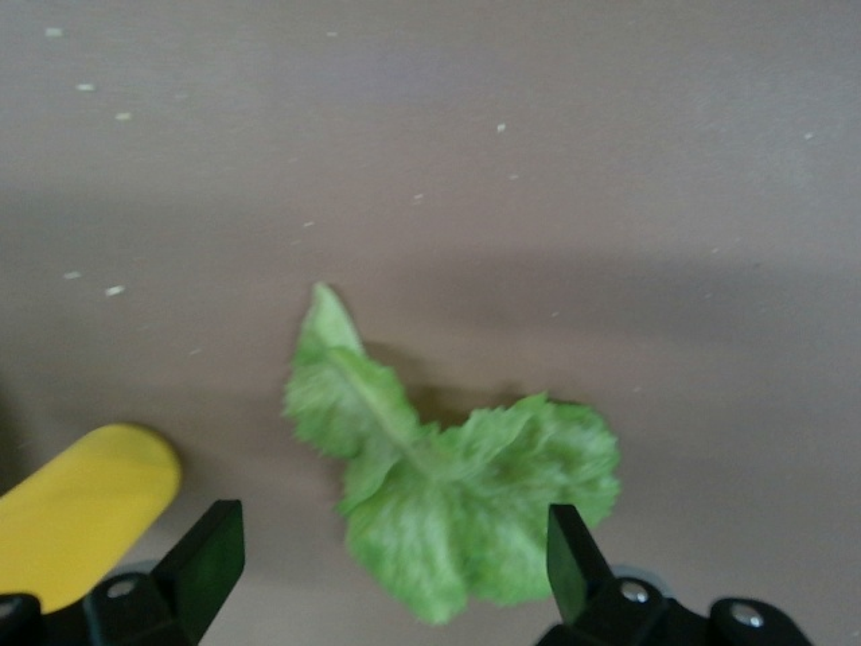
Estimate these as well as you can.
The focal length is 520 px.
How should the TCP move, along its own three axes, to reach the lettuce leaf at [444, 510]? Move 0.016 meters right, 0.027 meters down and 0.058 meters forward.
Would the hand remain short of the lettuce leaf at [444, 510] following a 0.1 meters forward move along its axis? No
